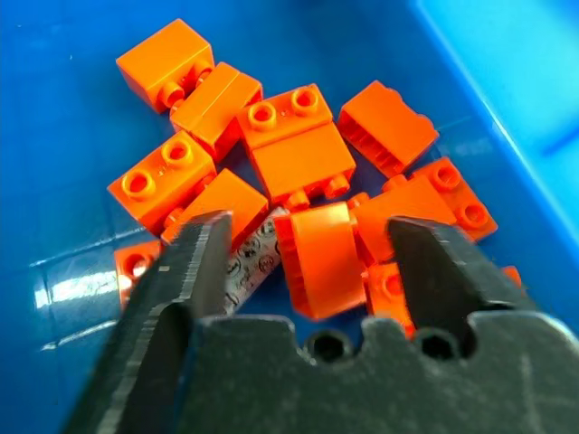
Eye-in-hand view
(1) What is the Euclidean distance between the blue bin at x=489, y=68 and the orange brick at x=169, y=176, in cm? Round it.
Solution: 12 cm
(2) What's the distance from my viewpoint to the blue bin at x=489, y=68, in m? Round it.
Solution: 0.13 m
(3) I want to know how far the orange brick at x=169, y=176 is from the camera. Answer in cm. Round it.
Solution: 11 cm
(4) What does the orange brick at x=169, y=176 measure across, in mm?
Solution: 19 mm
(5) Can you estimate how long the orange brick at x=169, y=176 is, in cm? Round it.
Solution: 3 cm
